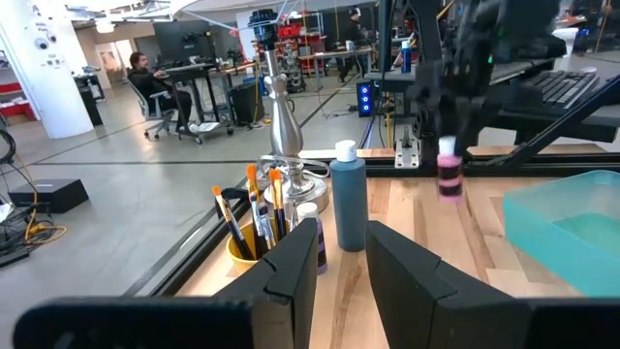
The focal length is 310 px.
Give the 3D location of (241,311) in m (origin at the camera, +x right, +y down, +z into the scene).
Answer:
(-0.008, 0.015, 0.035)

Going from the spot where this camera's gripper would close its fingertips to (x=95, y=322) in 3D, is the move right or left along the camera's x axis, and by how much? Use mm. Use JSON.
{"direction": "left", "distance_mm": 35}

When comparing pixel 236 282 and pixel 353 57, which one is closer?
pixel 236 282

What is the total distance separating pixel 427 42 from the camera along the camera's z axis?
2.032 ft

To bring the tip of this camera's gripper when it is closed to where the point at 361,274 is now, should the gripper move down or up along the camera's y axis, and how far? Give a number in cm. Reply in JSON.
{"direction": "down", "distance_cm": 11.2}

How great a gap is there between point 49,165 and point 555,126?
16.925ft

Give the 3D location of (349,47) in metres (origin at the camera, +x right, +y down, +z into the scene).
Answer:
(0.583, -2.087, 5.011)

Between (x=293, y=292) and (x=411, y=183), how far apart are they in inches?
24.27

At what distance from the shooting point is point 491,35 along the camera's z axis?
377 mm

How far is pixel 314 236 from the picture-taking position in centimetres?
9.2

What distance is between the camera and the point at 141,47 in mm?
5084

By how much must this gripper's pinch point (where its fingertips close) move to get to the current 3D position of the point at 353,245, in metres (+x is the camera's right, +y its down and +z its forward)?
(0.050, 0.082, 0.356)

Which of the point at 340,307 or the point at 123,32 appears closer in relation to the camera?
the point at 340,307

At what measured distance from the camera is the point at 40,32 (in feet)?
14.048

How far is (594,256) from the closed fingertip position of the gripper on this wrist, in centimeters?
35.8

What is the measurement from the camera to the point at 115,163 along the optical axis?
3813 millimetres

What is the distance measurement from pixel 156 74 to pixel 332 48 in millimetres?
2763

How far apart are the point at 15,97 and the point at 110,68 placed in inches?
55.70

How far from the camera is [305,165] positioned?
2.486 feet

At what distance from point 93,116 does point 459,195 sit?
6224 mm

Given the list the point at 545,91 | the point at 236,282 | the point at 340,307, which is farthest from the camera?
the point at 545,91

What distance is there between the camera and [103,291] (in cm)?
173.2

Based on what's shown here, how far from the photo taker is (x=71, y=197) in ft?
9.219

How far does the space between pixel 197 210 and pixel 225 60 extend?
9.541ft

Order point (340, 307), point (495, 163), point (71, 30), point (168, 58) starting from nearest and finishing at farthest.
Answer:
point (340, 307) < point (495, 163) < point (168, 58) < point (71, 30)

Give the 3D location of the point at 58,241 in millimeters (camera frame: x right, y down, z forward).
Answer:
(-1877, 476, 2292)
